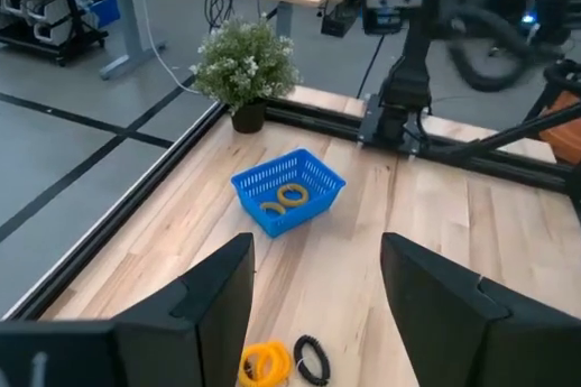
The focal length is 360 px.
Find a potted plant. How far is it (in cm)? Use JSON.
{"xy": [245, 72], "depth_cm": 63.3}
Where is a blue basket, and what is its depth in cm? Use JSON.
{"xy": [297, 167], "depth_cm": 65.4}
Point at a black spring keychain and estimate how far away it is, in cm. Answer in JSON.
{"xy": [307, 340], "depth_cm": 44.9}
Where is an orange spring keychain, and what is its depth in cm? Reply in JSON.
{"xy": [269, 352], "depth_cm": 42.8}
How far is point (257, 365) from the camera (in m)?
0.419
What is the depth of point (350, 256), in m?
0.553
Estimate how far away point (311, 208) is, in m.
0.575
